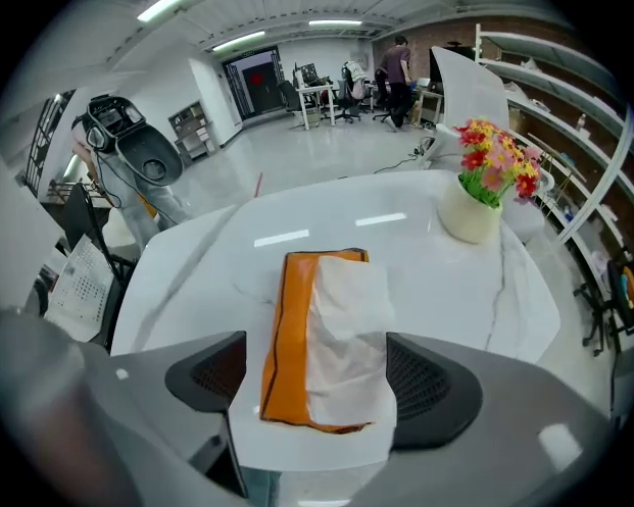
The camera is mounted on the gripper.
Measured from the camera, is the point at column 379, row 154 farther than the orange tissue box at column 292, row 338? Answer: yep
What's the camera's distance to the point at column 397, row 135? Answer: ~1.88 m
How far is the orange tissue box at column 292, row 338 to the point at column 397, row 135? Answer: ~2.86 m
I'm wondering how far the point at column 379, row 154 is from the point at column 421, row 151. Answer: ~0.51 m
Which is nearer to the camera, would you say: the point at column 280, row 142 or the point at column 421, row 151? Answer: the point at column 421, row 151
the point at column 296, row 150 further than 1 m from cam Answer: yep
